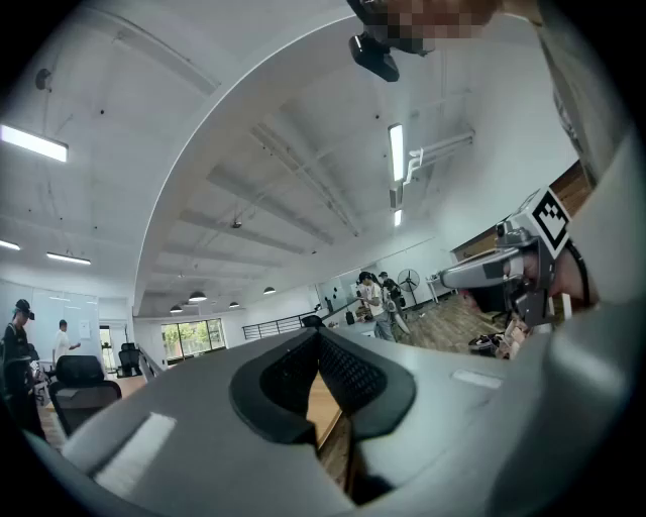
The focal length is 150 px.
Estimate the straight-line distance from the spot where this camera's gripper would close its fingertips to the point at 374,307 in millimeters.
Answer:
2434

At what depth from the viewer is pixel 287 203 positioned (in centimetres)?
357.8

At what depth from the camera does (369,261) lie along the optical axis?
5825mm

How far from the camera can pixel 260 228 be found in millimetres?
4444

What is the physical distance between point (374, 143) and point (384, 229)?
400.2cm

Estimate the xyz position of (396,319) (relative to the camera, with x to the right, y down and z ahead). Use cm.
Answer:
(119.2, 98.7, 209.9)

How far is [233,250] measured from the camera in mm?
5036

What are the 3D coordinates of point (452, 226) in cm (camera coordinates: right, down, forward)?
(451.7, -98.6, 411.5)

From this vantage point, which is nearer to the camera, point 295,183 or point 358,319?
point 358,319

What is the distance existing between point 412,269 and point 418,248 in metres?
0.810

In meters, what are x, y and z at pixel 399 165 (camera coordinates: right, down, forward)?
(1.325, -1.500, 2.120)

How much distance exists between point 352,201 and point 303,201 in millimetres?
1369

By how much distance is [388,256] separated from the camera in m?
5.555

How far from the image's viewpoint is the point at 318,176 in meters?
2.631

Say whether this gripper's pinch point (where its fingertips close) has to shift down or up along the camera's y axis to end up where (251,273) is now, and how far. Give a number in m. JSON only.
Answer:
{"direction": "down", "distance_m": 0.803}

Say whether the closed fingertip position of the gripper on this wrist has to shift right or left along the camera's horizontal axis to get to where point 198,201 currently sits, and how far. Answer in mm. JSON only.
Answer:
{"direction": "left", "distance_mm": 2560}

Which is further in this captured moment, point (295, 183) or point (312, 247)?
point (312, 247)

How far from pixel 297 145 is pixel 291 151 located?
0.433 ft

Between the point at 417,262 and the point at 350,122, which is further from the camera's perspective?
the point at 417,262

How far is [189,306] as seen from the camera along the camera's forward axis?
18.171ft

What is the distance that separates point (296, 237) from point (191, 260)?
12.739 ft

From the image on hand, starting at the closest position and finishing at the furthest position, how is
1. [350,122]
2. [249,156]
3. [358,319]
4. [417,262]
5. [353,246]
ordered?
1. [350,122]
2. [249,156]
3. [358,319]
4. [417,262]
5. [353,246]

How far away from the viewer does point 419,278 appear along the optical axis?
16.166 ft

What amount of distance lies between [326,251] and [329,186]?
3898 millimetres

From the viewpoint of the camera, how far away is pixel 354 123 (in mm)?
1872

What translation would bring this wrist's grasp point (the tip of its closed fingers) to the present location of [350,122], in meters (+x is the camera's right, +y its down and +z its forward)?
(0.476, -2.080, 1.738)

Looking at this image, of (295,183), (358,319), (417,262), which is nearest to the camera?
(358,319)
